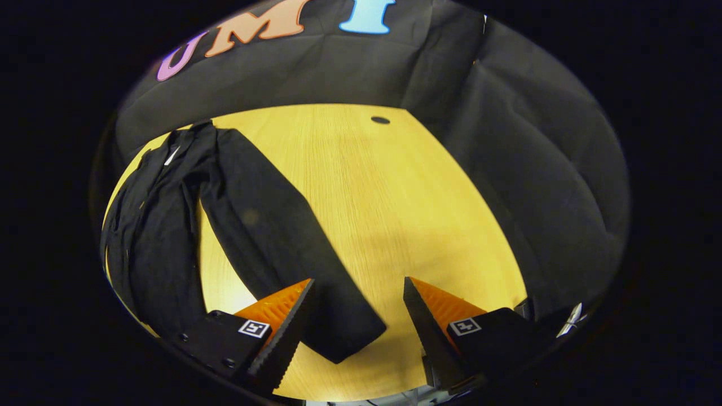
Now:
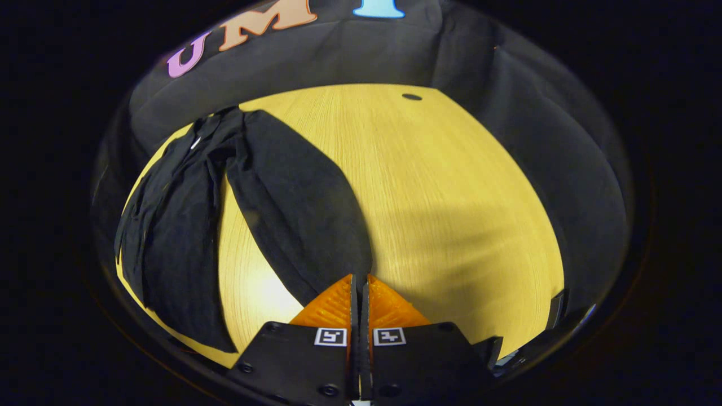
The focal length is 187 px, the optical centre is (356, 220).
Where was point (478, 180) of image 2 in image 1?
[437, 205]
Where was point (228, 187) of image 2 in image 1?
[203, 213]
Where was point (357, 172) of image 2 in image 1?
[322, 201]
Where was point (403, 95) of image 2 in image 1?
[371, 117]
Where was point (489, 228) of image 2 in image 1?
[447, 251]
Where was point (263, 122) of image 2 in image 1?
[235, 143]
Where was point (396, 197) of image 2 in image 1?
[358, 226]
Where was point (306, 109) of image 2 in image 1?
[277, 129]
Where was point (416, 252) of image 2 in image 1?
[377, 277]
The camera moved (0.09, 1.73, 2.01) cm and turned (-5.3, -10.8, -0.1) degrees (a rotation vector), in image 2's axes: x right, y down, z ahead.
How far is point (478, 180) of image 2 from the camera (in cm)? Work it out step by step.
In image 1: (437, 205)
Lens distortion: too large to triangulate
Estimated depth ≈ 23.8 cm
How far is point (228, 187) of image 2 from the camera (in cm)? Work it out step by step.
In image 1: (203, 213)
Lens distortion: too large to triangulate
Estimated depth ≈ 22.4 cm
